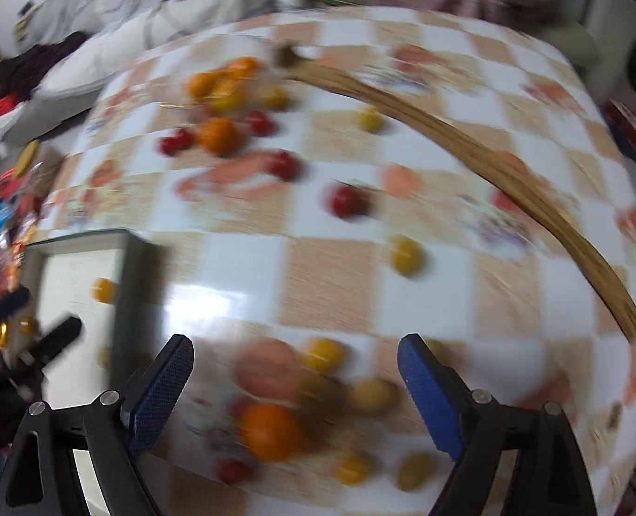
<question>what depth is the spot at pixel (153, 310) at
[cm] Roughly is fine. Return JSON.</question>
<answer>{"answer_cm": 20}</answer>
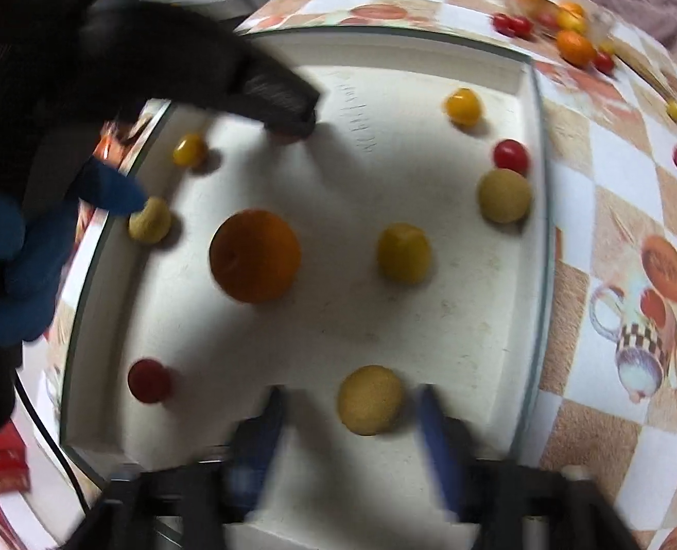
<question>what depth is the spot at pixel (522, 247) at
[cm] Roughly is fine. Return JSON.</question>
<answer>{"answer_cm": 13}</answer>
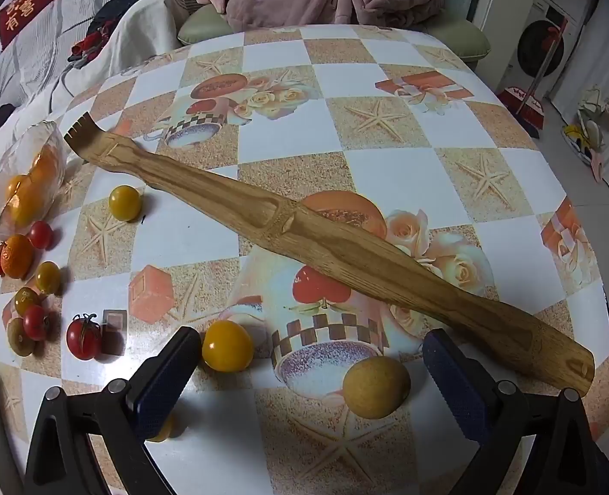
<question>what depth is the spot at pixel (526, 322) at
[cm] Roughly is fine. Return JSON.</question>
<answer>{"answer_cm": 10}</answer>
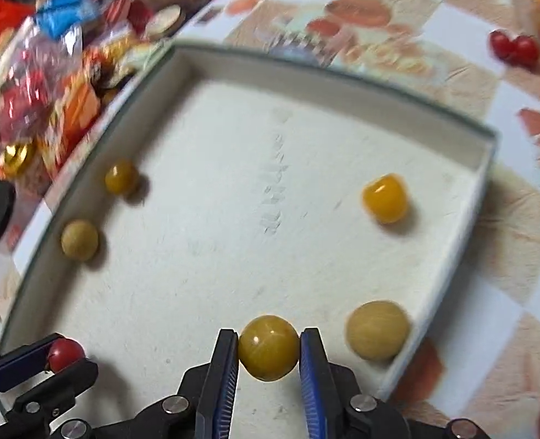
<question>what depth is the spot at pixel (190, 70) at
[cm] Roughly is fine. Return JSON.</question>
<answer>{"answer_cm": 23}</answer>
